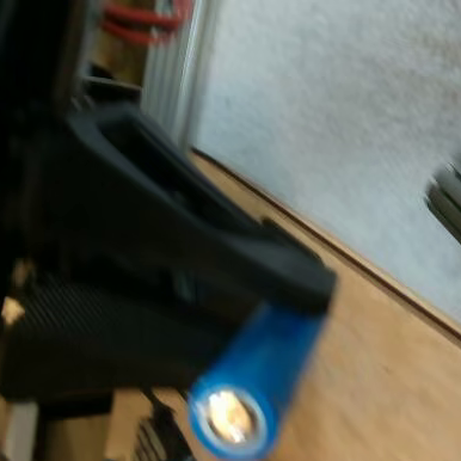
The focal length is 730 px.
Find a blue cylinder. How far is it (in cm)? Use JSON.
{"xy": [253, 379], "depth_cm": 14.6}
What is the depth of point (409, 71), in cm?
42.7
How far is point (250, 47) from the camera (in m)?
0.56
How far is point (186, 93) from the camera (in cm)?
62.9
